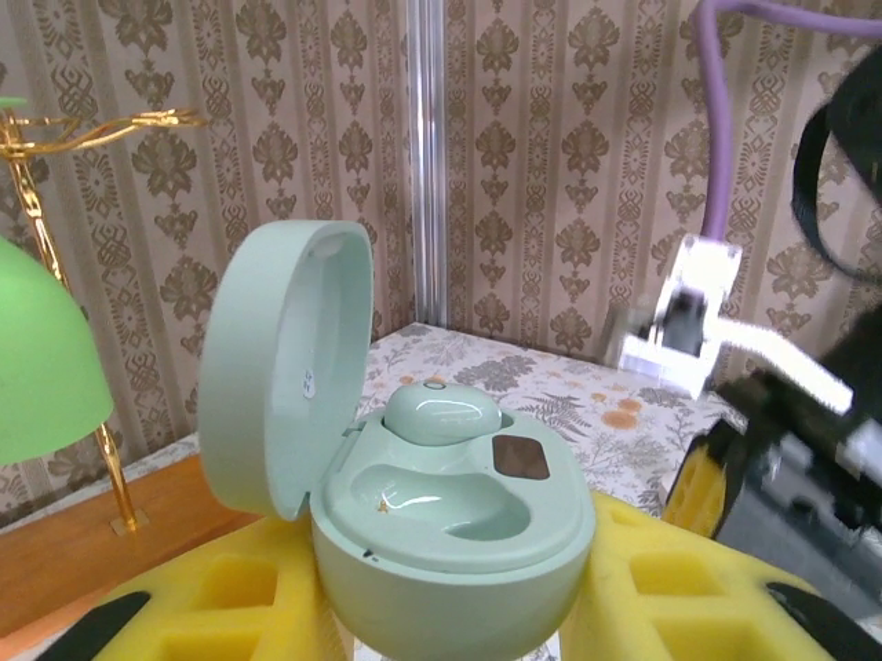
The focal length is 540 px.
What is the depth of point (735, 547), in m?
0.18
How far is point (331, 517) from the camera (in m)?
0.07
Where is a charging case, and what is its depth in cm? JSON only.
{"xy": [476, 558], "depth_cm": 6.0}
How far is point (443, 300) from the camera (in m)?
0.96
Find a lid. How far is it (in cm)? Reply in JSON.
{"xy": [250, 412], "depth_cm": 5.6}
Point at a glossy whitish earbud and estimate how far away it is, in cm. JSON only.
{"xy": [430, 412], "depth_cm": 8.6}
